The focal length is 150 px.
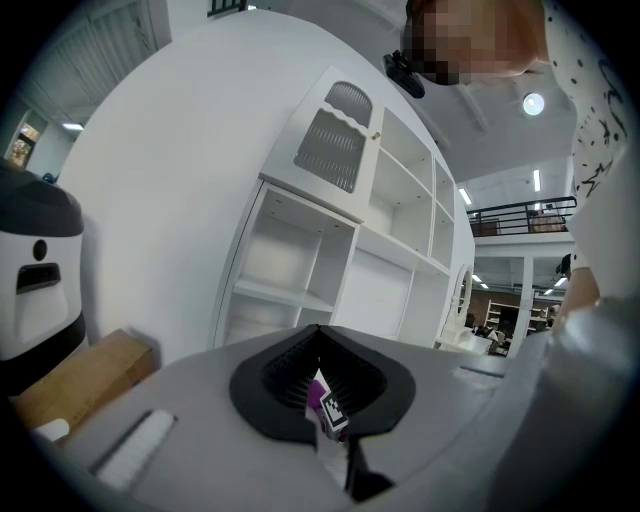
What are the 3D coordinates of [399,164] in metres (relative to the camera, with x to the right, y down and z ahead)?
(0.316, -0.351, 0.505)

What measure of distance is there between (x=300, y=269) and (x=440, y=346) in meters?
1.567

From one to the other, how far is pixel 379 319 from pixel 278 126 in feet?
3.649

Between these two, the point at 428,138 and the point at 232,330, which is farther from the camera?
the point at 428,138

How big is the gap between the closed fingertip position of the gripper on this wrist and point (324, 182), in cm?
33.7

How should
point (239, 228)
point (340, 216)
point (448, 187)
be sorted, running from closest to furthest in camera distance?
point (239, 228), point (340, 216), point (448, 187)

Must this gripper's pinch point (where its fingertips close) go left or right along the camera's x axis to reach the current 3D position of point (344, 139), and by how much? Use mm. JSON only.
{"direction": "right", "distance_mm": 67}

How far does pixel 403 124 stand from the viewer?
0.552 meters

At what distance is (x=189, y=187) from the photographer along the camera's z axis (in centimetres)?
42.9

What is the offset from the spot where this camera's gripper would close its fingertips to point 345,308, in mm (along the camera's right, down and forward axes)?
(116, 214, 585)

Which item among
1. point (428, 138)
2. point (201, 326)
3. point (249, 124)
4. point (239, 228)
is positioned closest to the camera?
point (239, 228)

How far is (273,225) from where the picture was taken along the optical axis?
549 mm

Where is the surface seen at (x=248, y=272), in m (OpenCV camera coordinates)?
(-0.259, 0.071, 0.517)

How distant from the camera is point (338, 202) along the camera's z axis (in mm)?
371

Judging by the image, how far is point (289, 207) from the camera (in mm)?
402

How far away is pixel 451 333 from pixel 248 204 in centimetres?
188.5

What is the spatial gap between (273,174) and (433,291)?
0.962 metres

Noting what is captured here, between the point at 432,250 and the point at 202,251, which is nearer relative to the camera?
the point at 202,251

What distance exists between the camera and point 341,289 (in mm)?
396

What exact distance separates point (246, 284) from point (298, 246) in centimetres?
28.3

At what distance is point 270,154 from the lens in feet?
0.992

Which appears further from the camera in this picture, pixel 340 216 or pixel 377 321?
pixel 377 321

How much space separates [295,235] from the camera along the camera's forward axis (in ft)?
1.910

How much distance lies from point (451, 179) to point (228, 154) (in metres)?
1.244

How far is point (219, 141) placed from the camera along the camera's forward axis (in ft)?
1.504

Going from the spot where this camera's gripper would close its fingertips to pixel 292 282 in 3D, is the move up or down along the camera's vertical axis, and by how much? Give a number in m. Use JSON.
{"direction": "down", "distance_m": 0.062}

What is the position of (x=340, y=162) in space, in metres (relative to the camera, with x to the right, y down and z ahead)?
(0.058, -0.251, 0.378)
